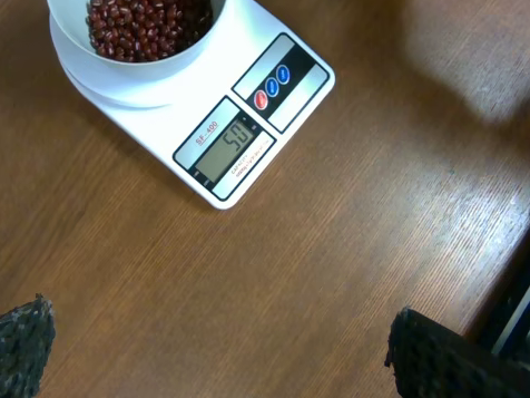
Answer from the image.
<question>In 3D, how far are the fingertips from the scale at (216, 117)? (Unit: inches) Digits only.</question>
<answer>8.6</answer>
